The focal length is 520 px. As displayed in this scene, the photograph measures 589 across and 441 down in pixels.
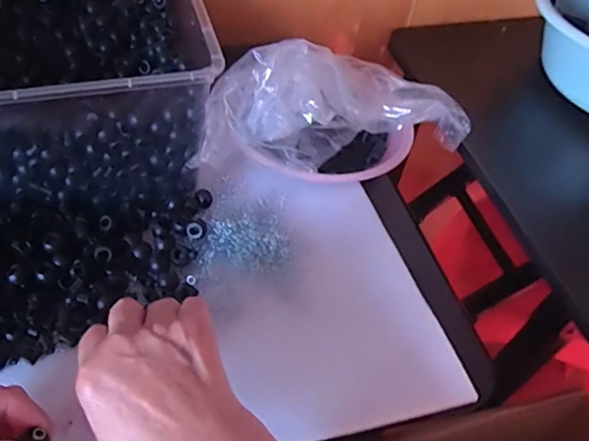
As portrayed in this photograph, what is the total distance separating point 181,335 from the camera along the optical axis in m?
0.30

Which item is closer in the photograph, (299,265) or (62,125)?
(62,125)

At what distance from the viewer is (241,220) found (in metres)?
0.46

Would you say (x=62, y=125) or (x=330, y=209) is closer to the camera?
(x=62, y=125)

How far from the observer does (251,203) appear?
48.5 centimetres

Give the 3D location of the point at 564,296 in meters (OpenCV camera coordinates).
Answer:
(0.242, 0.069, 0.512)

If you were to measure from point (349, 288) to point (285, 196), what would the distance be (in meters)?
0.11

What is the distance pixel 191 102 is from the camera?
1.344 ft

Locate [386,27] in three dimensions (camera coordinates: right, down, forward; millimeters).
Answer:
(124, -267, 740)

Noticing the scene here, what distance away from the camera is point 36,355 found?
36.8 centimetres

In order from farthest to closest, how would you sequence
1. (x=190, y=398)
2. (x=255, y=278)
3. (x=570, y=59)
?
(x=570, y=59), (x=255, y=278), (x=190, y=398)

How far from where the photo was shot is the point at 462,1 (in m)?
0.74

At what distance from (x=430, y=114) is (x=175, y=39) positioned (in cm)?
25.4

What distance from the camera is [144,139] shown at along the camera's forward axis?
409 millimetres

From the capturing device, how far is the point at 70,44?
50.5 cm

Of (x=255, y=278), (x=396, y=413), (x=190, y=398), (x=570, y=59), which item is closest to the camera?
(x=190, y=398)

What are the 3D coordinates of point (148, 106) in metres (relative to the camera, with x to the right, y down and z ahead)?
(-0.115, -0.089, 0.395)

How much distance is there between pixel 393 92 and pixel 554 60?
250 millimetres

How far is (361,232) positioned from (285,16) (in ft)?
1.16

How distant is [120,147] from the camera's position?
40.4cm

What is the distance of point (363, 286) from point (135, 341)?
215mm

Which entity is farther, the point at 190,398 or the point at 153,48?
the point at 153,48

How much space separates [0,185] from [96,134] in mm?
92
